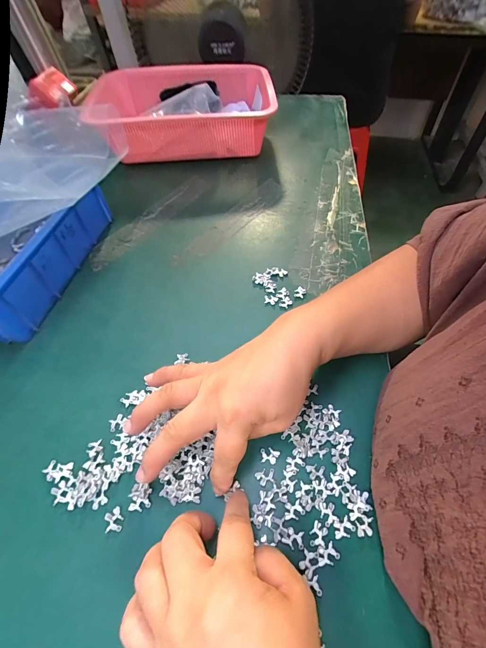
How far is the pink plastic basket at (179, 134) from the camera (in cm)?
53.2
